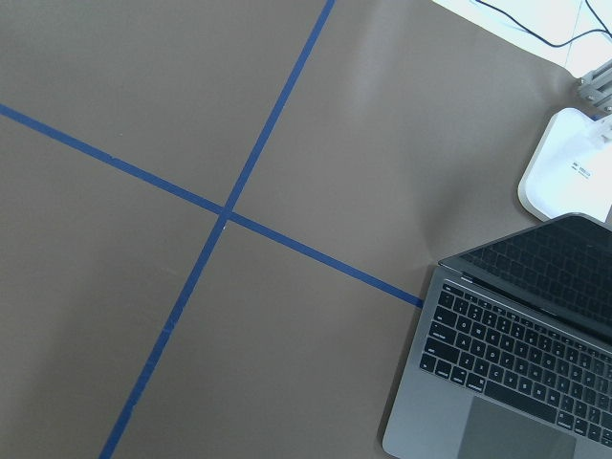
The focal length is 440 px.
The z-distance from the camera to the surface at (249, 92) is 527 mm.
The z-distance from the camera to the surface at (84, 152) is 474 mm.
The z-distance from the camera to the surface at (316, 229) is 508 mm.
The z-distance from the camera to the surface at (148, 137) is 492 mm.
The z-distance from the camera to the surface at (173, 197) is 483 mm.
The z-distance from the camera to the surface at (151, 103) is 501 mm.
